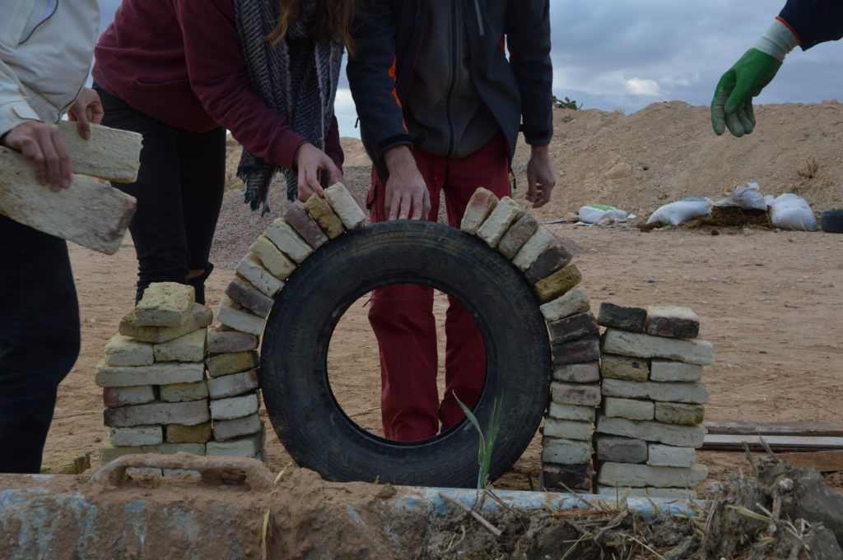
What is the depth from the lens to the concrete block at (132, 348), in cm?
285.4
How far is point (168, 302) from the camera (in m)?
2.83
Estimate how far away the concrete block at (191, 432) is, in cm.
291.2
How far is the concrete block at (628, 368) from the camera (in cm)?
286.1
